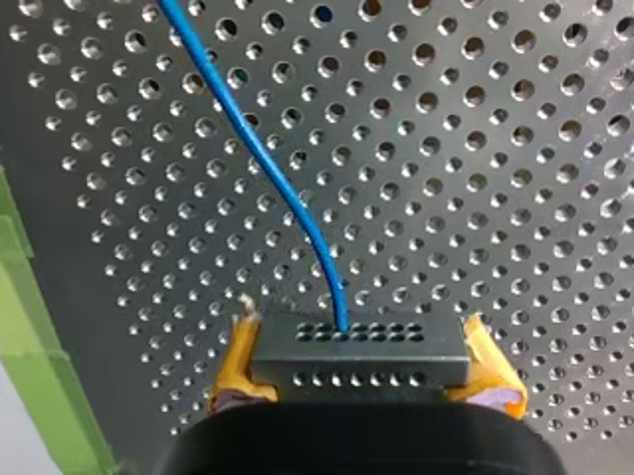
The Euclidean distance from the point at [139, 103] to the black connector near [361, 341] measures 19.8 cm.
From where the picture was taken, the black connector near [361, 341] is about 11.6 cm away.
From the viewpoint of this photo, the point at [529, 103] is 25.4 cm away.
